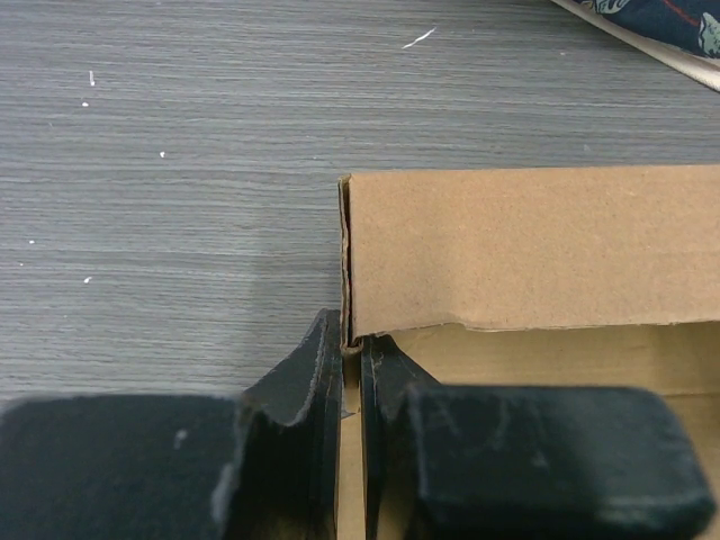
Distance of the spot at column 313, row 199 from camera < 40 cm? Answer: Yes
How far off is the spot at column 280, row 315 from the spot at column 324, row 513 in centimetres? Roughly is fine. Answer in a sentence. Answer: It comes to 13 cm.
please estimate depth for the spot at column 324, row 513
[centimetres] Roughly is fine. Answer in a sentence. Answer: I'd estimate 7 cm.
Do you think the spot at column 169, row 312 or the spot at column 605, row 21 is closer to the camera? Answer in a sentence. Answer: Pretty sure it's the spot at column 169, row 312.
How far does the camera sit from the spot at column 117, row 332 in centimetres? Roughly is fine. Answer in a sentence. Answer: The spot at column 117, row 332 sits about 20 cm away.
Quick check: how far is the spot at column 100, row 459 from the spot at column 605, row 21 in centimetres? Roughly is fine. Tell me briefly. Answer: Roughly 32 cm.
